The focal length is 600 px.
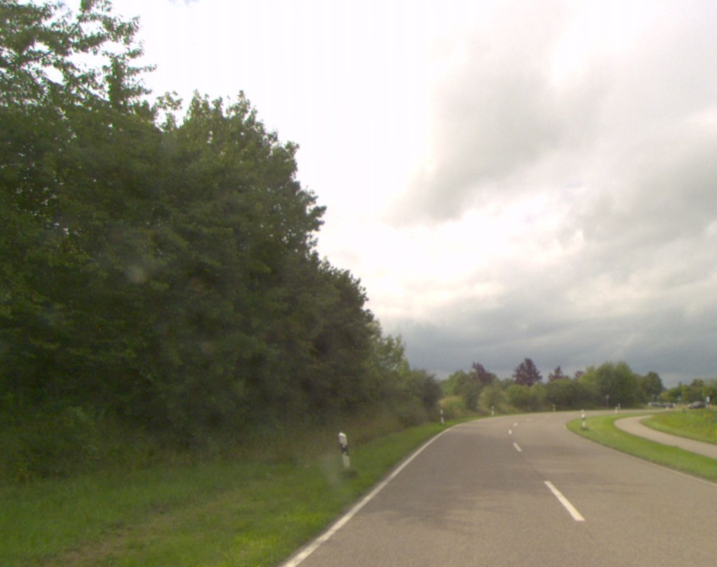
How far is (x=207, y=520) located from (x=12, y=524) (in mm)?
2350

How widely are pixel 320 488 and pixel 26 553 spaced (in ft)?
17.6

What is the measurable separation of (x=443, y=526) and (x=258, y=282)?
13.1 metres

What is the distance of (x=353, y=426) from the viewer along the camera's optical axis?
27536mm

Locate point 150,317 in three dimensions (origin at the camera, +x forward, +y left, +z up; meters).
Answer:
(15.89, 4.77, -0.94)

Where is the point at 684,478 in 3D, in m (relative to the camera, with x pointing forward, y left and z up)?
(12.20, -7.45, -4.32)

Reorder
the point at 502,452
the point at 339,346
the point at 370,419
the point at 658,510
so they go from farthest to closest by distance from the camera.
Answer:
the point at 370,419 → the point at 339,346 → the point at 502,452 → the point at 658,510

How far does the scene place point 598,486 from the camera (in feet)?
36.4

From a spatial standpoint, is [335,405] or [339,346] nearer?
[339,346]

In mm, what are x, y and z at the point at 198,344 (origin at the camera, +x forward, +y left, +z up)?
(16684, 3930, -1675)

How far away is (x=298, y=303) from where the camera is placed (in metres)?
20.1

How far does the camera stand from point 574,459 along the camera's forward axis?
56.1 feet

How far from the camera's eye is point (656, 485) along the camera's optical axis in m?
11.1

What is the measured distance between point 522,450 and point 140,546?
50.2 ft

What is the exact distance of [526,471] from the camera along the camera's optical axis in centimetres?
1379

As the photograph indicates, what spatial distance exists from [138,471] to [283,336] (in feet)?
24.0

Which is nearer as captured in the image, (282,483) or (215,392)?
(282,483)

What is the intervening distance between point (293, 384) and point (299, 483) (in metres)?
8.37

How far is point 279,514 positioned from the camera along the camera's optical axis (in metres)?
9.13

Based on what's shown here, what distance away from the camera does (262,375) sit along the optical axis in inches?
723

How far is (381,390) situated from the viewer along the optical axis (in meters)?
33.0

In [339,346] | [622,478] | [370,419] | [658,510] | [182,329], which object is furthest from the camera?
[370,419]

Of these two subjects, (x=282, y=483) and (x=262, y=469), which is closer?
(x=282, y=483)
